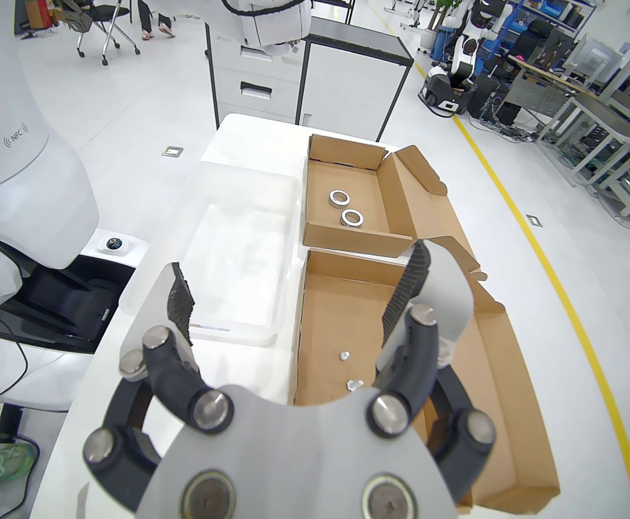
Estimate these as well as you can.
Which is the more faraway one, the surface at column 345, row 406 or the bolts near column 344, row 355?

the bolts near column 344, row 355

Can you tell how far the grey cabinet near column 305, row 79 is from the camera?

34.8 inches

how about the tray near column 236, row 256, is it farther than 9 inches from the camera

yes

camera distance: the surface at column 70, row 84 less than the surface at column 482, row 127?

yes

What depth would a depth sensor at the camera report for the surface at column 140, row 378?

2.9 inches

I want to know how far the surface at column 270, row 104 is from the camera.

38.4 inches

